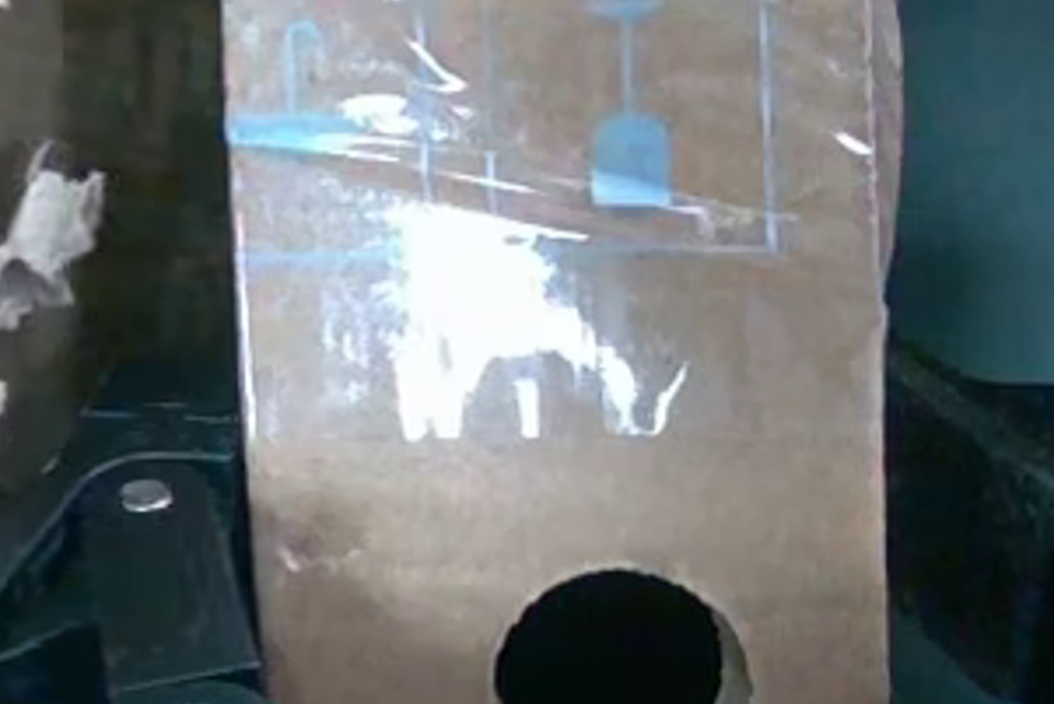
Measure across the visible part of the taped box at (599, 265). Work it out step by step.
Actual span ≈ 5.3 cm
Endpoints: (239, 281), (887, 254)
Span in the image = √((887 − 239)² + (281 − 254)²) = 649 px
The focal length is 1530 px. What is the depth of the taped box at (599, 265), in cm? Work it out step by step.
Distance from the camera = focal length × actual span / span in the image = 1530 × 5.3 / 649 = 12.5 cm
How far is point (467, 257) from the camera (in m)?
0.126
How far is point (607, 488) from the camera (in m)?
0.125
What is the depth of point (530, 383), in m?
0.126
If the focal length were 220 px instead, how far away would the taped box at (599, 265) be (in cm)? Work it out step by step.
Distance from the camera = focal length × actual span / span in the image = 220 × 5.3 / 649 = 1.8 cm
